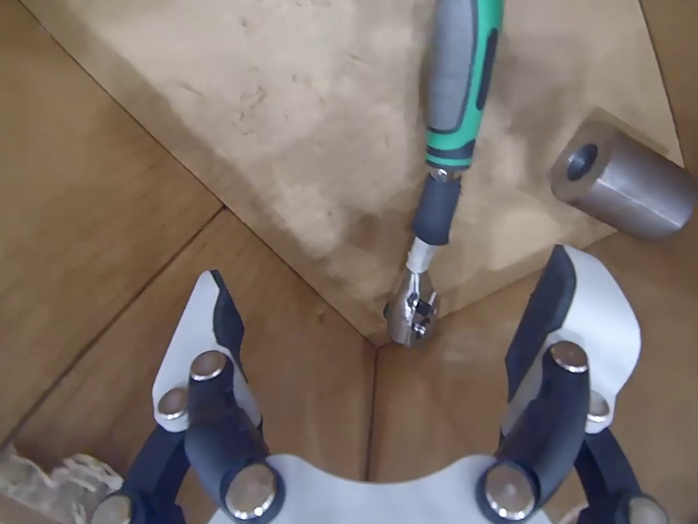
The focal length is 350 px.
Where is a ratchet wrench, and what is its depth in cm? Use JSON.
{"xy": [453, 77], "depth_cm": 13.6}
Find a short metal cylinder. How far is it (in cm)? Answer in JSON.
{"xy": [626, 189], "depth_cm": 14.8}
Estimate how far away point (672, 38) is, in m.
0.130
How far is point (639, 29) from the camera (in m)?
0.143
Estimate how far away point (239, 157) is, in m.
0.182
